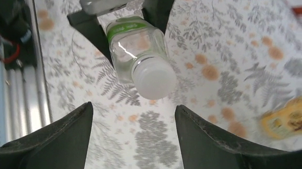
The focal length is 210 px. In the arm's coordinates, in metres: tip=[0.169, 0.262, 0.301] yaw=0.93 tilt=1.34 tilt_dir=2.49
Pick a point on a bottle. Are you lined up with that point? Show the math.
Bottle: pixel (134, 44)
Going straight down, the gripper lands at: (128, 157)
Error right in the picture ≈ 0.000 m
Error up in the picture ≈ 0.064 m
Picture right, in the arm's axes = (cos(yaw), sin(yaw)) = (cos(0.93), sin(0.93)) = (0.598, 0.802)
Picture up, in the arm's axes = (-sin(yaw), cos(yaw)) = (-0.802, 0.598)
Move = error right × picture right + error up × picture up = 0.000 × (0.598, 0.802) + 0.064 × (-0.802, 0.598) = (-0.051, 0.038) m
New position = tip + move = (0.169, 0.262) + (-0.051, 0.038) = (0.118, 0.300) m
Length of the move = √((-0.051)² + 0.038²) = 0.064 m
Lined up (within 0.02 m)? 0.064 ≥ 0.02, so no
